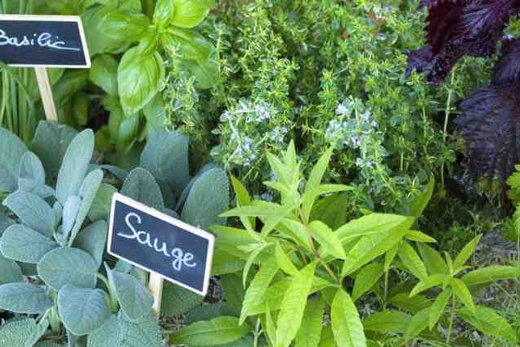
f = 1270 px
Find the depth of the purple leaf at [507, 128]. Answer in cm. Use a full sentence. In camera coordinates, the purple leaf at [507, 128] has a depth of 107.7 cm.
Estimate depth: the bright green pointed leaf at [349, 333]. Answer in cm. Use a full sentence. By my estimate, the bright green pointed leaf at [349, 333] is 94.7 cm from the camera.
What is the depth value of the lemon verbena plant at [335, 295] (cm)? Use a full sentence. The lemon verbena plant at [335, 295] lies at roughly 97.4 cm from the camera.
